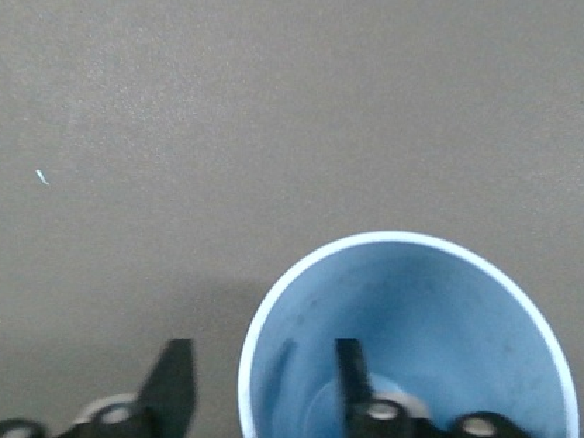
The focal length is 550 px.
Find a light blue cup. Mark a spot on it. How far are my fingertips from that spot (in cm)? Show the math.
Where the fingertips would meet: at (264, 392), depth ≈ 16.4 cm
Light blue cup: at (452, 335), depth ≈ 16.5 cm
Forward = object depth - fingertip depth = 16.5 - 16.4 = 0.1 cm
Right of the fingertips ≈ 5.7 cm
Down from the fingertips ≈ -1.7 cm
Distance = √(forward² + right² + down²) = √(0.1² + 5.7² + (-1.7)²) = 5.9 cm
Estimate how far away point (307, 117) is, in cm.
24.3
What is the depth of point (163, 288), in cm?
23.4
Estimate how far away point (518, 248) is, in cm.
23.3
